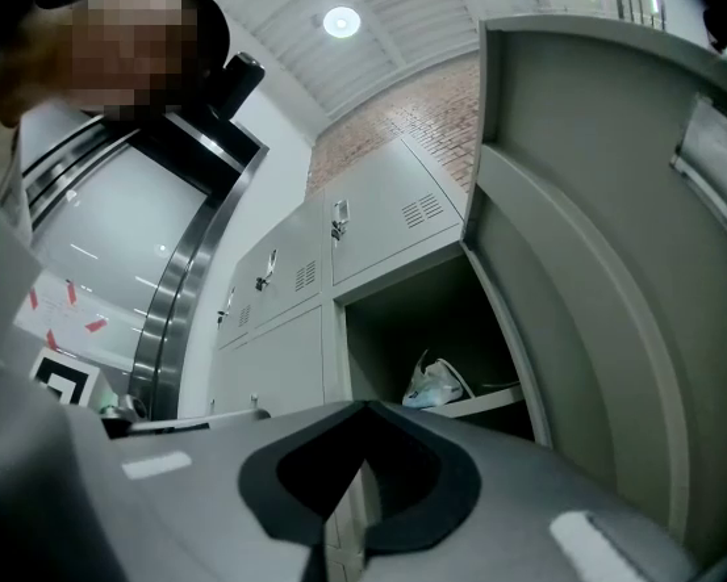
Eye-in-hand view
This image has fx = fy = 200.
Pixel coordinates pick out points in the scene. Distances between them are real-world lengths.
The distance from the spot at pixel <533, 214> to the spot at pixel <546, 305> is 7.8 centimeters.
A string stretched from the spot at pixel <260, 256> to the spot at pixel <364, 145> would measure 159.3 centimeters.
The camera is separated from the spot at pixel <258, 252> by 73.1 centimeters.
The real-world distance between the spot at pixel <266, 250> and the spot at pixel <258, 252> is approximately 7.4 centimeters.
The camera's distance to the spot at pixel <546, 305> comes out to 13.5 centimeters.
